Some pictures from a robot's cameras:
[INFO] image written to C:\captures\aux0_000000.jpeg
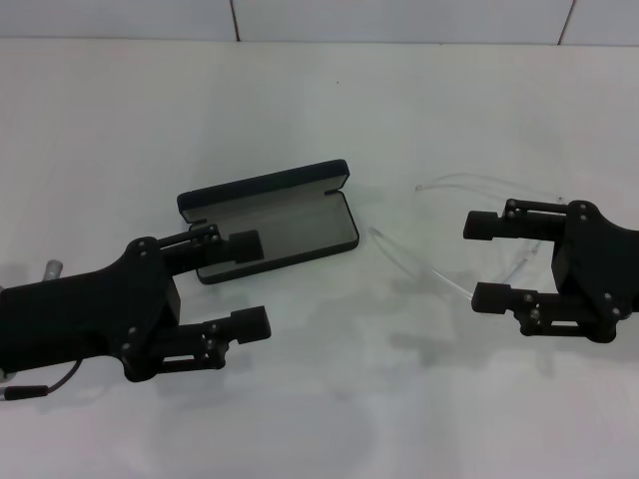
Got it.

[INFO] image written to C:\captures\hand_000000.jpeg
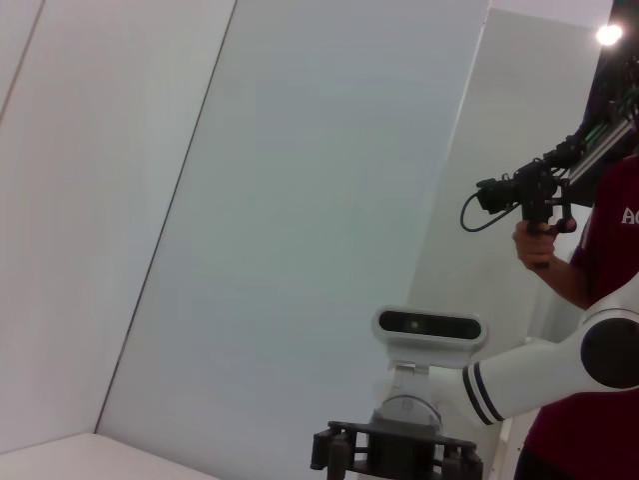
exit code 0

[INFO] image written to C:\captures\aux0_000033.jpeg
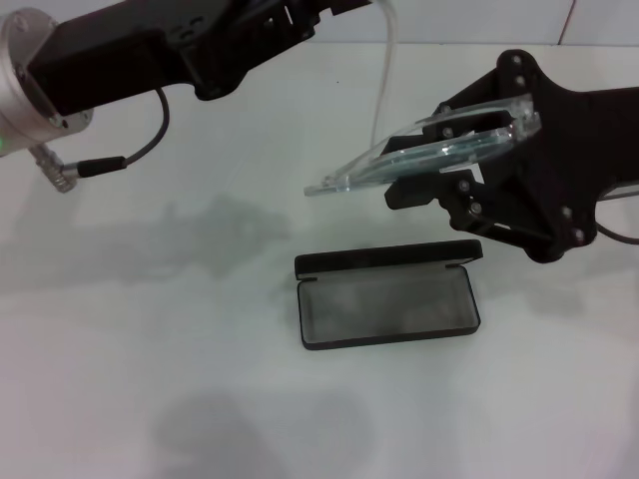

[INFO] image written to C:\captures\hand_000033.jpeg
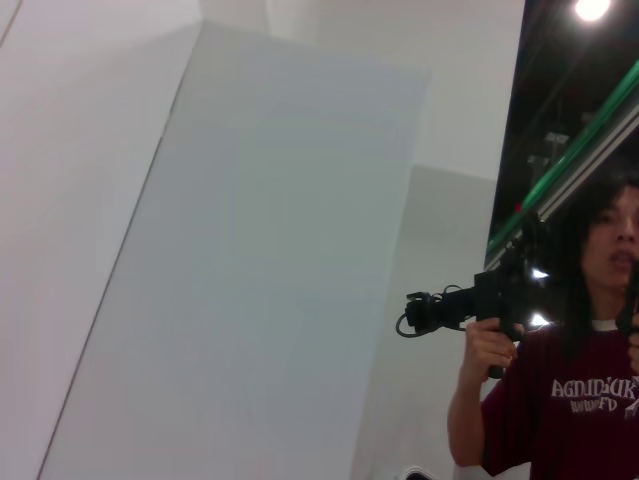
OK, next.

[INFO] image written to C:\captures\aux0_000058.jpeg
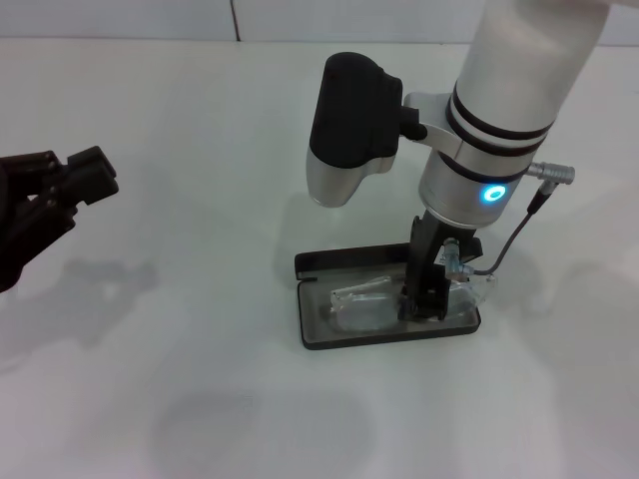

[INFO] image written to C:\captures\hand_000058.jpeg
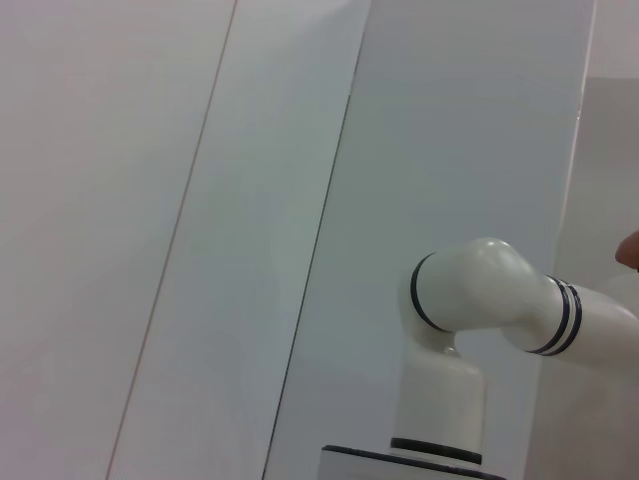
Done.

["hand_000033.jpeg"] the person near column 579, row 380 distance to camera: 104.3 centimeters
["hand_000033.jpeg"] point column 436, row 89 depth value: 224.8 centimeters
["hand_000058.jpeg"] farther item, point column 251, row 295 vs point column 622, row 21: point column 622, row 21
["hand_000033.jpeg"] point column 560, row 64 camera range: 423.6 centimeters
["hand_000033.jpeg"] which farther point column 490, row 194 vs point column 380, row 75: point column 490, row 194
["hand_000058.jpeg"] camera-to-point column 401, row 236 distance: 102.0 centimeters
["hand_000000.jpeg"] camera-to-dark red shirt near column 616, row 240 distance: 108.8 centimeters
